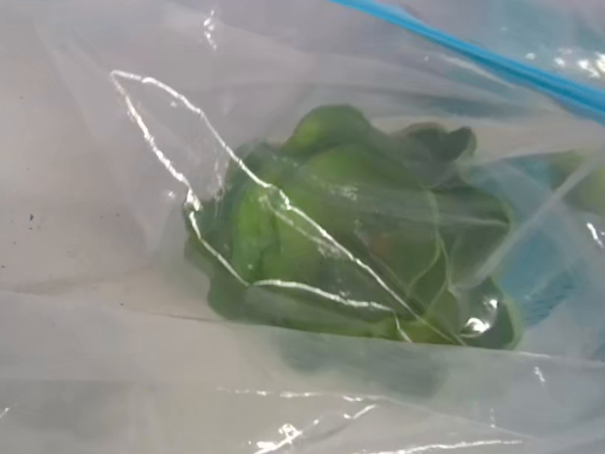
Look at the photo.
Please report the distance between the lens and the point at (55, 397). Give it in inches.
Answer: 10.2
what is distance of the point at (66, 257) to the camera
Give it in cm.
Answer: 30.0
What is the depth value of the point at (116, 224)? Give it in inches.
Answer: 13.0
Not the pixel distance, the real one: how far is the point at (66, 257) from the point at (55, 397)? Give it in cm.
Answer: 7.6
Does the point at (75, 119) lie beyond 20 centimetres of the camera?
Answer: Yes
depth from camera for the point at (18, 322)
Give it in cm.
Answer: 26.7
